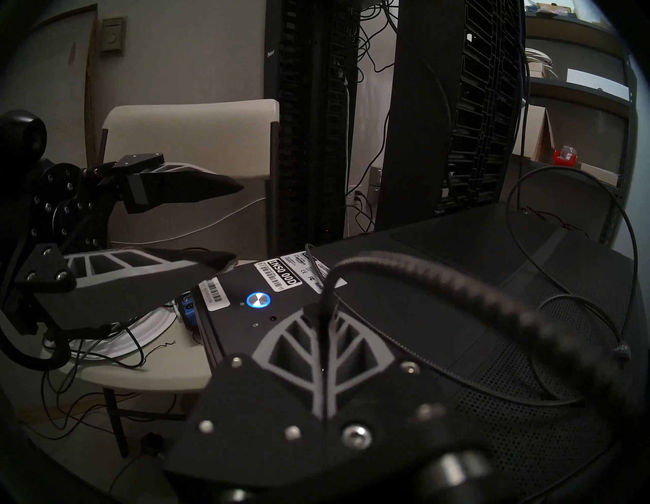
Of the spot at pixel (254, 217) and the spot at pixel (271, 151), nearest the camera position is the spot at pixel (271, 151).
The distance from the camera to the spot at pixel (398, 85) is 42.4 centimeters.
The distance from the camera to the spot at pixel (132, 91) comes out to 65.9 centimeters.
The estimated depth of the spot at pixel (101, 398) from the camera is 62.1 centimeters.
